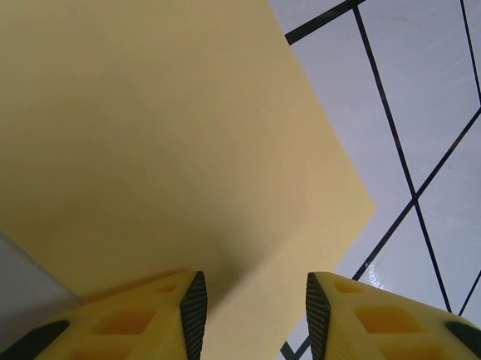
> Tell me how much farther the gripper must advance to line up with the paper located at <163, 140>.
I'd say 0.013 meters.
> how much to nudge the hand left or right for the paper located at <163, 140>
Probably 0.025 meters to the left.
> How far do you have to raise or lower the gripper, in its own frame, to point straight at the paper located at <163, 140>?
Go 0.040 meters up.
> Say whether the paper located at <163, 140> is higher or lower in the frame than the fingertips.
In the frame, the paper located at <163, 140> appears higher than the fingertips.
